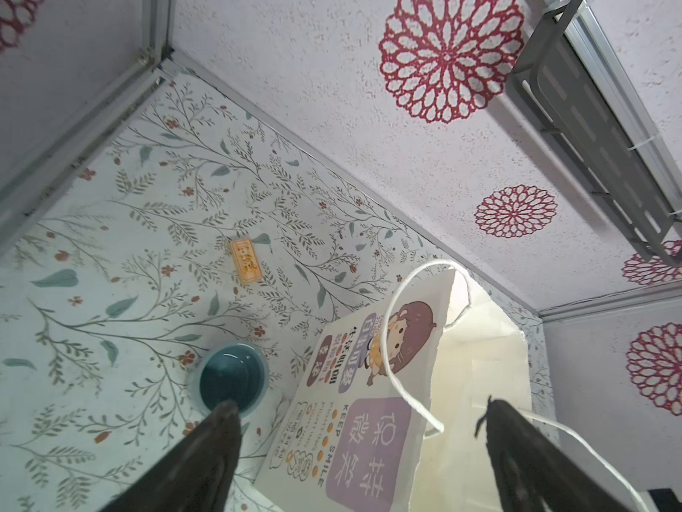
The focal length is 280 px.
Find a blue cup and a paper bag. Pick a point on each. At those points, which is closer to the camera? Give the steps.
Blue cup: pixel (230, 376), depth ≈ 35.9 cm
Paper bag: pixel (350, 457), depth ≈ 23.0 cm
Compare the depths: 23.0 < 35.9
Closer: paper bag
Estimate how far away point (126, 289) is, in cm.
33.5
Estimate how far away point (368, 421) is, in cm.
24.0
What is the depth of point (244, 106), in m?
0.516
